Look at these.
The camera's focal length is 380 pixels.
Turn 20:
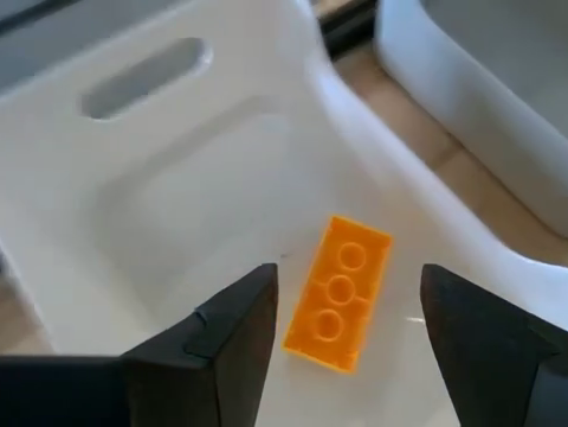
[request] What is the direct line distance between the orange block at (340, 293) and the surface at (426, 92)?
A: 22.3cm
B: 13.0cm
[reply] B
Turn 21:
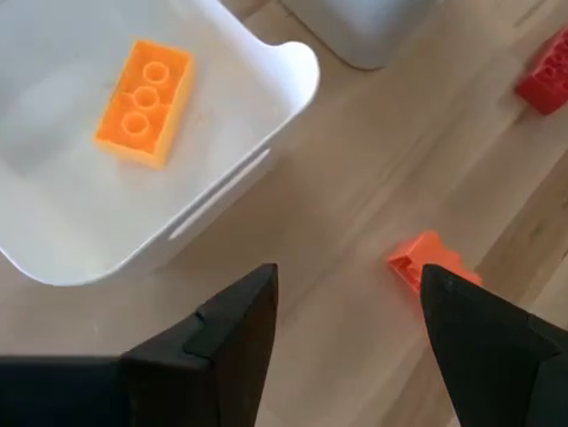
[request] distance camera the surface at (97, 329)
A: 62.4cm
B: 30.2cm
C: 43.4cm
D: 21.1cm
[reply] D
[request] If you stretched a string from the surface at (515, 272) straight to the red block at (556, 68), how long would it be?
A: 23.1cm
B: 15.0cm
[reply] B
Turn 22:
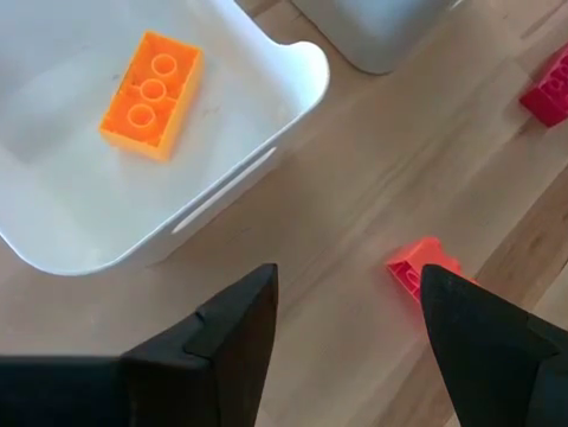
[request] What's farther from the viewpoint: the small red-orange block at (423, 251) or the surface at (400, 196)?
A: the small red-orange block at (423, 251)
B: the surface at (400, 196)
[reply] B
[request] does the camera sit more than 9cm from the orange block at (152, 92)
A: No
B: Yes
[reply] B
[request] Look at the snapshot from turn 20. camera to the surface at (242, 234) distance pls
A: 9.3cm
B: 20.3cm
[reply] B
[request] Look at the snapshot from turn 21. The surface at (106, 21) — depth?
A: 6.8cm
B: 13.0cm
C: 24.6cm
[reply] C
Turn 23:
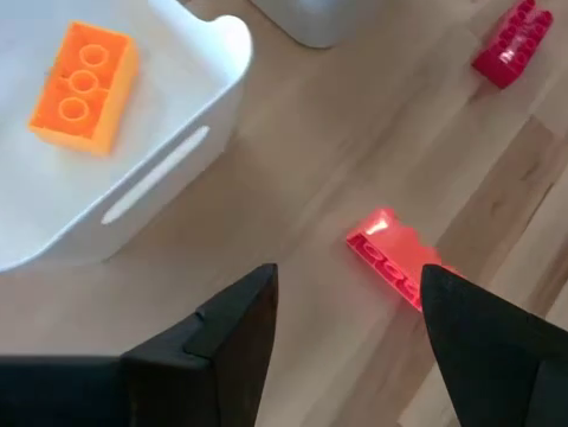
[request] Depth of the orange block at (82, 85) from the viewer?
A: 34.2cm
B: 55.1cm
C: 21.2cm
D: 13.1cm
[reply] C
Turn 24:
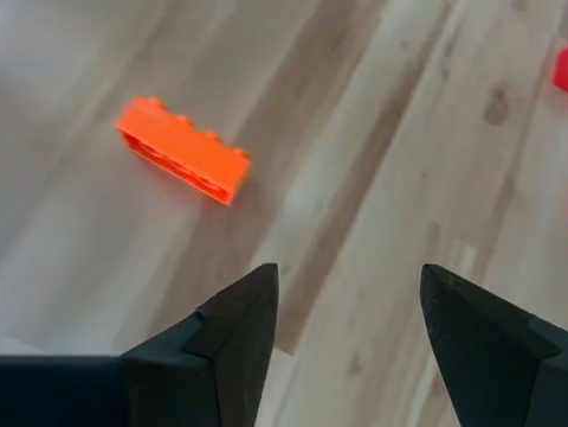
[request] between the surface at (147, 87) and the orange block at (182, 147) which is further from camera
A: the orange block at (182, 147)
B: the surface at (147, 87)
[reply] B
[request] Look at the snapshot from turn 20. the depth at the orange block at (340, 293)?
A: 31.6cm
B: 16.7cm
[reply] B
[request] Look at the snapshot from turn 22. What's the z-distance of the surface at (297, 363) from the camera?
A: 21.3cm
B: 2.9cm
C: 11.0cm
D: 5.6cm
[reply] A
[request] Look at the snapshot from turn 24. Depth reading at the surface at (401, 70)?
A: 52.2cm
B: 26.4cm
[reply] B
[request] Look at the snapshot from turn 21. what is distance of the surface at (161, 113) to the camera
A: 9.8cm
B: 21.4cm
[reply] B
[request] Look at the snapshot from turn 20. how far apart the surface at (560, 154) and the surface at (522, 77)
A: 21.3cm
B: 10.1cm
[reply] B
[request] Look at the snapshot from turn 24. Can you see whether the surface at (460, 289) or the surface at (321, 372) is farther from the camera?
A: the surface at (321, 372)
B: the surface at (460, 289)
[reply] A
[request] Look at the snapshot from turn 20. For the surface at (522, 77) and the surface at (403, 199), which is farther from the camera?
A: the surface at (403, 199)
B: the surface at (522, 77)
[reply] B
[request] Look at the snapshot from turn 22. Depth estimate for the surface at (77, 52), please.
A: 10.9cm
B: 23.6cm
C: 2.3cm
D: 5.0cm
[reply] B
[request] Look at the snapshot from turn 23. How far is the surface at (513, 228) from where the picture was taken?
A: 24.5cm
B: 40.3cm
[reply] A
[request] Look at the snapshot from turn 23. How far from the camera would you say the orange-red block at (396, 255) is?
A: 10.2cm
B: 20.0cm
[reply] B
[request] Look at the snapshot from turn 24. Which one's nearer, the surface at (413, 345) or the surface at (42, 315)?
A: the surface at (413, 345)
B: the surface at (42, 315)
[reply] B
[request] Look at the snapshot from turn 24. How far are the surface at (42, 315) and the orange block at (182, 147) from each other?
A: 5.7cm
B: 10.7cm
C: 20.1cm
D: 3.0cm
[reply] B
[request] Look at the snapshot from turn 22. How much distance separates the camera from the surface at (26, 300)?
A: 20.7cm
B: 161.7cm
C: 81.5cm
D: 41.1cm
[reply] A
